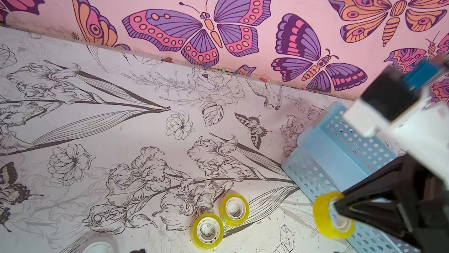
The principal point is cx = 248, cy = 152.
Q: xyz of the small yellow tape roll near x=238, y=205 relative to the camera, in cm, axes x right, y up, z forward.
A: (-0.3, -8.8, 34.2)
